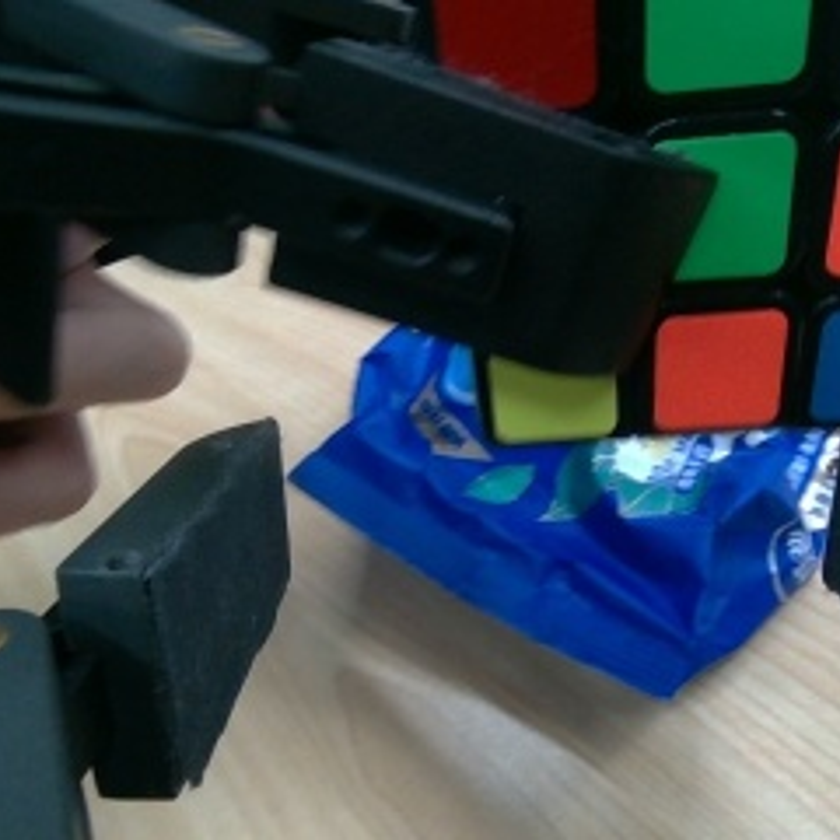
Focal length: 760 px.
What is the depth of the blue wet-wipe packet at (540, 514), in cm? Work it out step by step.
Physical size ≈ 13.2 cm
Edge pixels: (310, 458), (807, 579)
Size in the image = √((807 − 310)² + (579 − 458)²) = 512 px
Depth = focal length × physical size ÷ size in the image = 760 × 13.2 ÷ 512 = 19.6 cm
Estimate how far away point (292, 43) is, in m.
0.106
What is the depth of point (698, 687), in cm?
18.2
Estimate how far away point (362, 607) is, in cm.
21.2
